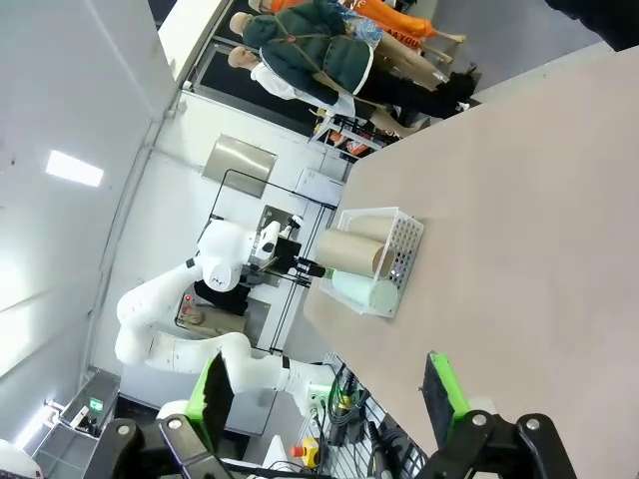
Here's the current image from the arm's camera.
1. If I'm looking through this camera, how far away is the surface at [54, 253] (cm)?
Its depth is about 237.4cm.
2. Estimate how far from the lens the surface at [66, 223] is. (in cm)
Roughly 244.2cm.
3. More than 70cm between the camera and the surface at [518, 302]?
no
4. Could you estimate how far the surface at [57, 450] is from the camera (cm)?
Roughly 248.6cm.
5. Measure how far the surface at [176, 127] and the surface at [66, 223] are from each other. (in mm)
Just about 1937mm.
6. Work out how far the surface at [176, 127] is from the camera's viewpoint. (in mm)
The surface at [176, 127] sits about 3885mm away.
